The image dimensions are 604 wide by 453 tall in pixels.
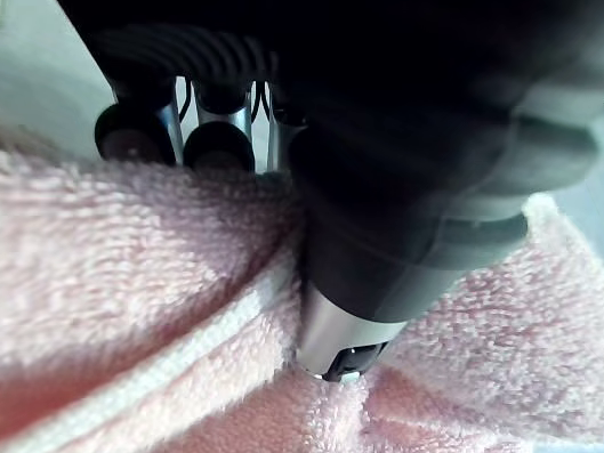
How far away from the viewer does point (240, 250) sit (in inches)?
3.89

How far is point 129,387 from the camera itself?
9.3cm

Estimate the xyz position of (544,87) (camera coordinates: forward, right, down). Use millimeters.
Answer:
(44, 30, -17)

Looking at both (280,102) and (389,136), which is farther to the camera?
(280,102)

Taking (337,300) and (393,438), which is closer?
(337,300)

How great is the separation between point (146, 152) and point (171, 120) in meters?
0.014

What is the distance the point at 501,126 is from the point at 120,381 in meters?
0.106

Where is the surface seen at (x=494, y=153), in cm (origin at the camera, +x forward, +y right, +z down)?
(4.8, 2.7, -1.0)

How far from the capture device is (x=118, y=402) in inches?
3.67

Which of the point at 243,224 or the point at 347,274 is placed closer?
the point at 347,274

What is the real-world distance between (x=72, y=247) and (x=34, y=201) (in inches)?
0.53

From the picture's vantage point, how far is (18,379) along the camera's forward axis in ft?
0.290

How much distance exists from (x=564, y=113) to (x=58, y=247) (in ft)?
0.349

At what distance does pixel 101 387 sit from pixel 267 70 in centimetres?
9.3

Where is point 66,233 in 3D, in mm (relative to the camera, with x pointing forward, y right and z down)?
(87, -60, 2)

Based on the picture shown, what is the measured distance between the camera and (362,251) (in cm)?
6.5

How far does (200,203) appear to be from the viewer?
100 millimetres

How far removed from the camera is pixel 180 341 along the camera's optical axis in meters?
0.095

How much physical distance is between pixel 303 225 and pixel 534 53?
2.68 inches

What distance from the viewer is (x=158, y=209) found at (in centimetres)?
9.6

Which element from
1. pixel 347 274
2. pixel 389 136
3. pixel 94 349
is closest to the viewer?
pixel 389 136

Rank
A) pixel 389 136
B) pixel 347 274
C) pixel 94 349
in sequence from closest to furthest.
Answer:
pixel 389 136 < pixel 347 274 < pixel 94 349

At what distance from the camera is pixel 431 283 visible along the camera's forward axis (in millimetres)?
67
